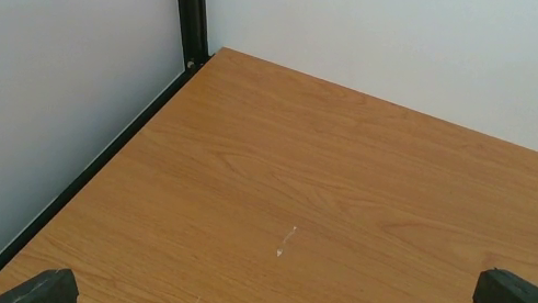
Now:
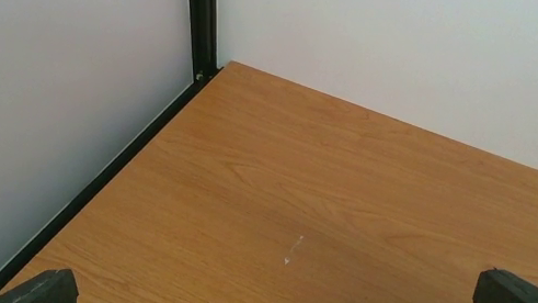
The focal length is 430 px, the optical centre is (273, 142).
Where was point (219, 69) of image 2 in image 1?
[210, 56]
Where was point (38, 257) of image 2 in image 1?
[22, 254]
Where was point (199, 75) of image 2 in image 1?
[191, 63]
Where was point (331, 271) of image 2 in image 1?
[325, 263]
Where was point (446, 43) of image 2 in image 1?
[443, 22]
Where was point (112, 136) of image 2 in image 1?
[99, 128]
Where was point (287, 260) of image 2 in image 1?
[280, 252]
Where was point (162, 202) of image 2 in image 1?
[150, 194]
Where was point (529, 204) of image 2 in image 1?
[532, 189]
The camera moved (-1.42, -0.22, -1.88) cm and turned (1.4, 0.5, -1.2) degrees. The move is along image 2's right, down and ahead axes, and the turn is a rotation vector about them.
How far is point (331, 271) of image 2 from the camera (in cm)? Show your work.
In image 1: (325, 263)
Lens distortion: small
Without the rotation = (325, 263) rotated by (-1.4, -0.5, 1.2) degrees = (319, 275)
Parallax in x = 319 - 331 = -12 px
Pixels from centre = 319 - 273 = 46 px
Depth = (focal length · move right - pixels from centre · move ahead) / parallax = (430 · (-1.42) - 46 · (-1.88)) / (-12) = (-610.6 - (-86.48)) / (-12) = -524.12 / (-12) = 43.7 cm
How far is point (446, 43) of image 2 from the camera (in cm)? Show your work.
In image 1: (443, 22)
Lens distortion: small
Without the rotation = (443, 22) rotated by (-1.4, -0.5, 1.2) degrees = (440, 37)
Parallax in x = 440 - 446 = -6 px, too small to triangulate
Depth by eye ≈ 52.1 cm
